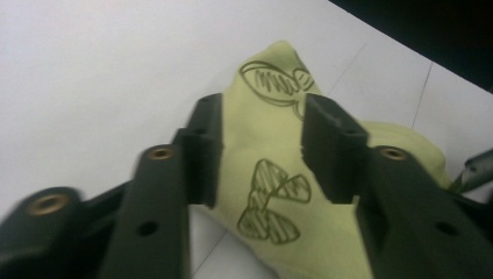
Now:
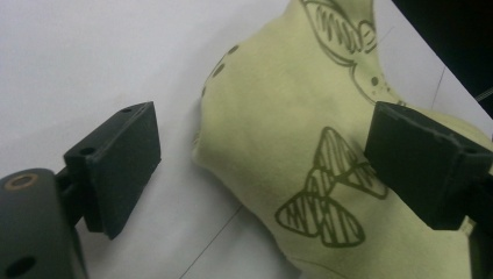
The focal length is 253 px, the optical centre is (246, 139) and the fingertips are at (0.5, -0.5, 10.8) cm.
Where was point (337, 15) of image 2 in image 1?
[273, 71]
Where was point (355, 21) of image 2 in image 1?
[288, 71]
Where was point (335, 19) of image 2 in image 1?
[272, 74]
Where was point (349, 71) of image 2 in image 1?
[292, 108]
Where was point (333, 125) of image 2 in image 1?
[268, 156]
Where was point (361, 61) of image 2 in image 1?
[301, 98]
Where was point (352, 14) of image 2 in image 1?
[285, 67]
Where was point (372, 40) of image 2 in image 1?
[308, 79]
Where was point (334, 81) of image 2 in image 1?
[275, 121]
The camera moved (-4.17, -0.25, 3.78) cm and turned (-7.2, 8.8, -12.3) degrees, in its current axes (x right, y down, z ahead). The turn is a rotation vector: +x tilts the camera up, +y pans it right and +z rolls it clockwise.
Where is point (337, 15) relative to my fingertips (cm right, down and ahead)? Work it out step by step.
Match in image 1: (273, 71)
Lens distortion: small
Corrected for the turn = (273, 71) rotated by (7.2, -8.8, 12.3) degrees = (252, 40)
Shift in x = 252 - 337 = -85 px
Pixels from centre = 252 - 246 = 6 px
Depth = (focal length × move right - pixels from centre × move ahead) / shift = (253 × (-4.17) - 6 × 3.78) / (-85) = (-1055.01 - 22.68) / (-85) = -1077.69 / (-85) = 12.7 cm
Right of the camera = (x - centre x) × depth / focal length = (337 - 246) × 12.7 / 253 = 4.6 cm
Down from the camera = (y - centre y) × depth / focal length = (15 - 139) × 12.7 / 253 = -6.2 cm
From the fingertips = (right, down, depth) - fingertips = (4.6, -6.2, 12.7) - (0.5, -0.5, 10.8) = (4.1, -5.7, 1.9) cm
Is that point where the fingertips would close? no
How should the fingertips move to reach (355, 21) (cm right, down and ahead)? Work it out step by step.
Match in image 1: (288, 71)
Lens distortion: small
Corrected for the turn = (288, 71) rotated by (7.2, -8.8, 12.3) degrees = (267, 44)
Shift in x = 267 - 355 = -88 px
Pixels from centre = 267 - 246 = 21 px
Depth = (focal length × move right - pixels from centre × move ahead) / shift = (253 × (-4.17) - 21 × 3.78) / (-88) = (-1055.01 - 79.38) / (-88) = -1134.39 / (-88) = 12.9 cm
Right of the camera = (x - centre x) × depth / focal length = (355 - 246) × 12.9 / 253 = 5.6 cm
Down from the camera = (y - centre y) × depth / focal length = (21 - 139) × 12.9 / 253 = -6.0 cm
From the fingertips = (right, down, depth) - fingertips = (5.6, -6.0, 12.9) - (0.5, -0.5, 10.8) = (5.1, -5.5, 2.1) cm
Is that point where the fingertips would close? no
